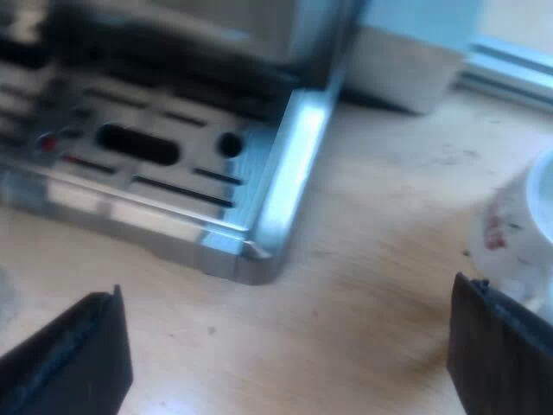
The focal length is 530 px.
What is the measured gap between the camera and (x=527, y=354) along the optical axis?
8.1 centimetres

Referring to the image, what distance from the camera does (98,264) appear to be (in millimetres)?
374

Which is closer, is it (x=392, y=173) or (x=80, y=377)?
(x=80, y=377)

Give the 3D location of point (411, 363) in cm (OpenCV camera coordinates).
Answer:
(8.7, 10.0, 36.0)

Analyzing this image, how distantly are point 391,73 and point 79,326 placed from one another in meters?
0.339

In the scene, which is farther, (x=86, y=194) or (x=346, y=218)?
(x=346, y=218)

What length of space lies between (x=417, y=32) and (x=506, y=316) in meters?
0.299

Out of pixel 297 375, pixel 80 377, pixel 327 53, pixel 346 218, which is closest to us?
pixel 80 377

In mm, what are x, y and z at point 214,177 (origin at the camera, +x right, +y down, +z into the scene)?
(-44, -25, 334)

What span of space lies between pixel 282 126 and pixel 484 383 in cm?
27.0

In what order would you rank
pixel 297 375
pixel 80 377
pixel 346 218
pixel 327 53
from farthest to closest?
pixel 346 218 > pixel 297 375 > pixel 327 53 > pixel 80 377

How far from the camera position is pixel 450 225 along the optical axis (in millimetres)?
392

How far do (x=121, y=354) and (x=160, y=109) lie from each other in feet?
0.884

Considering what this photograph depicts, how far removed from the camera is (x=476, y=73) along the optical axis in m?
0.409

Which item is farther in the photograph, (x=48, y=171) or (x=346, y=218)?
(x=346, y=218)

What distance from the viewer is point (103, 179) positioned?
33.3 centimetres

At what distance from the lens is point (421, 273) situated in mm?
380

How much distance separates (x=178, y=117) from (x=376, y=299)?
0.185 m

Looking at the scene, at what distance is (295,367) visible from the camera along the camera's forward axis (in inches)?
14.05

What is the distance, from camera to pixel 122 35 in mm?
364

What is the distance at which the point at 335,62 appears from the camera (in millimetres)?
336

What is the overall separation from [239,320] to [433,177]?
0.181 metres

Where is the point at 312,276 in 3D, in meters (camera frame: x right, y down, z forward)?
(0.020, 0.042, 0.377)
